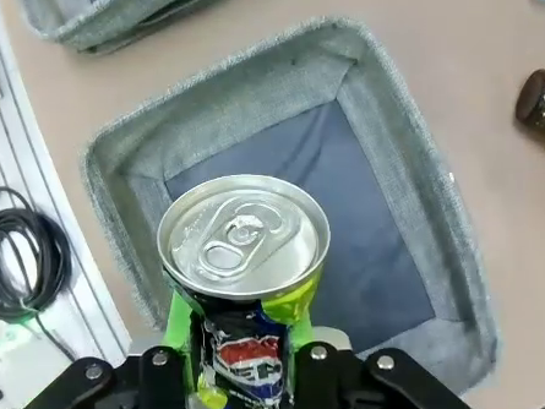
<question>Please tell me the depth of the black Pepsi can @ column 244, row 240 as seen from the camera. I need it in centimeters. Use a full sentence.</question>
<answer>The distance between the lens and the black Pepsi can @ column 244, row 240 is 12.5 cm.</answer>
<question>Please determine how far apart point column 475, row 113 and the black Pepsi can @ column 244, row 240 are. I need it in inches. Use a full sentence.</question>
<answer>The 3D distance between point column 475, row 113 and the black Pepsi can @ column 244, row 240 comes to 11.9 in.</answer>
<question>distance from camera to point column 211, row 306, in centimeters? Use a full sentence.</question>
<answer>From the lens, point column 211, row 306 is about 11.9 cm away.</answer>
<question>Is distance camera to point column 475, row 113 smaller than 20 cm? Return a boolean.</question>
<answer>false</answer>
